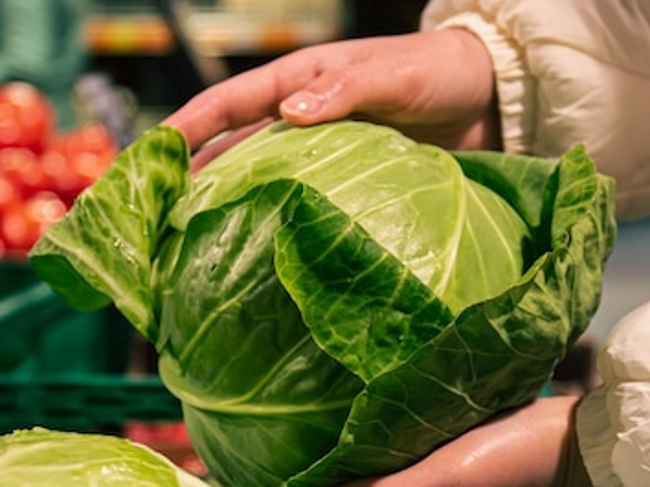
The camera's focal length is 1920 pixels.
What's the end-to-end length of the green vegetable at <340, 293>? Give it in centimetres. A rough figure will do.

26 centimetres.

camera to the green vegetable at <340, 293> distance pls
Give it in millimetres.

About 897 millimetres.

